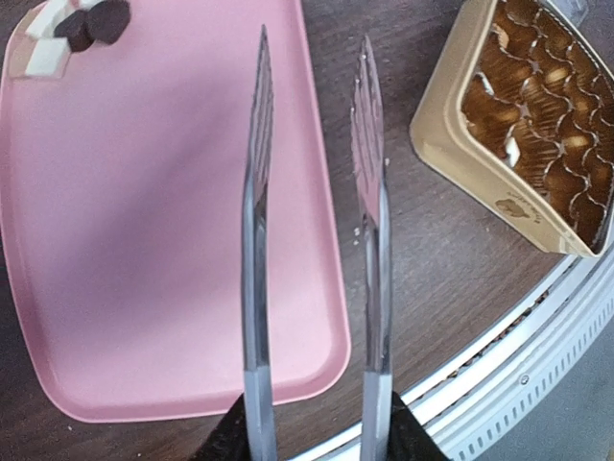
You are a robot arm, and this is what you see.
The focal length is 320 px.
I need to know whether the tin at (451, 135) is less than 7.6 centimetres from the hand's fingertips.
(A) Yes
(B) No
B
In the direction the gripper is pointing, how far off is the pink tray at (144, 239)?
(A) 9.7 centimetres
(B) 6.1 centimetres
A
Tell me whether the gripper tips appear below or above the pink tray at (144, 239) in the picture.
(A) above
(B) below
B
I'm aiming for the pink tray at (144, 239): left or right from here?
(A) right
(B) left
B
